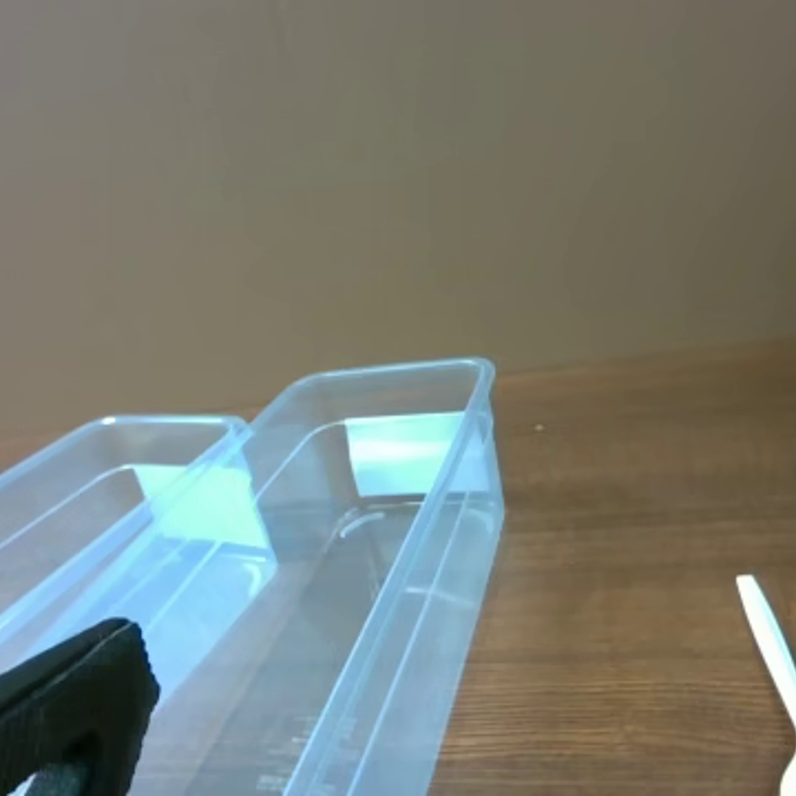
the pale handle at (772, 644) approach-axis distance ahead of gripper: 17.3 cm.
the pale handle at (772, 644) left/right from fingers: 12.2 cm right.
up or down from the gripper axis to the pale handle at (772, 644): Down.
